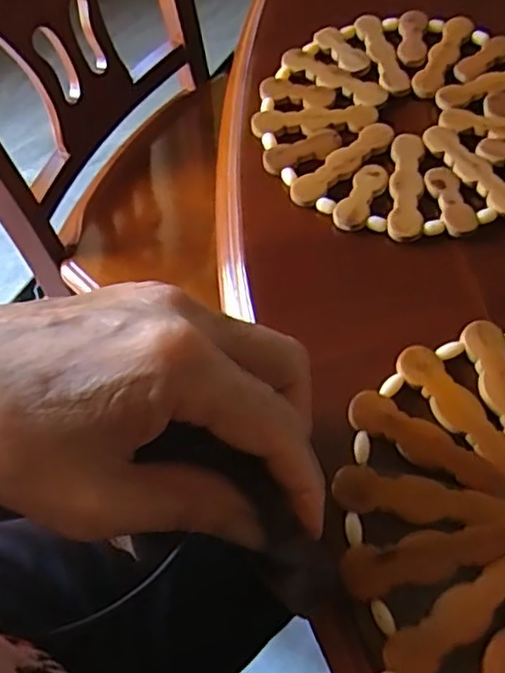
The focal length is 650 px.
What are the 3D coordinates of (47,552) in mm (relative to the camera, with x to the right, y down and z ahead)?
(-137, 144, 432)

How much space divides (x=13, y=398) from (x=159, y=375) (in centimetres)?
4.3

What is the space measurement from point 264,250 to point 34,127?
1251 millimetres

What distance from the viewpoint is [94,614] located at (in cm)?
39.3

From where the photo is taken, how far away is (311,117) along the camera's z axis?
14.05 inches

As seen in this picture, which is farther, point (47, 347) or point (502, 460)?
point (502, 460)

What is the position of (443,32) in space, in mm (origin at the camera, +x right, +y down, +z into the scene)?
(112, -178, 383)

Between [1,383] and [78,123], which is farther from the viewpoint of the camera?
[78,123]

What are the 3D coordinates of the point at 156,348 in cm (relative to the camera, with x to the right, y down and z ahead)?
(-2.8, 0.4, 18.9)

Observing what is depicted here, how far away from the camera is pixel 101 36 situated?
0.719 metres

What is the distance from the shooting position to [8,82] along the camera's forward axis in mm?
1443

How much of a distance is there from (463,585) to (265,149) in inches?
9.11

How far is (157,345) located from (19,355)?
0.139 ft

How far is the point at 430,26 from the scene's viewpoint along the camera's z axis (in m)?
0.386

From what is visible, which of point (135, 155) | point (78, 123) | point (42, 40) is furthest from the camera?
point (135, 155)

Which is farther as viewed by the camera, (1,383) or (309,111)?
(309,111)

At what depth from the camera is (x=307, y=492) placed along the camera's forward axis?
0.707 feet

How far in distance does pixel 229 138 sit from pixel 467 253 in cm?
14.6

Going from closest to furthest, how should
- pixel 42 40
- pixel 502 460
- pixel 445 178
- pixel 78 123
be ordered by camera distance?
pixel 502 460
pixel 445 178
pixel 42 40
pixel 78 123

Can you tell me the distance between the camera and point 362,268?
0.314 metres

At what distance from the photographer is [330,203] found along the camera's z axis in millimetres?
329

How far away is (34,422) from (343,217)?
0.193m

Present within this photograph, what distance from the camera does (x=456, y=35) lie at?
380mm
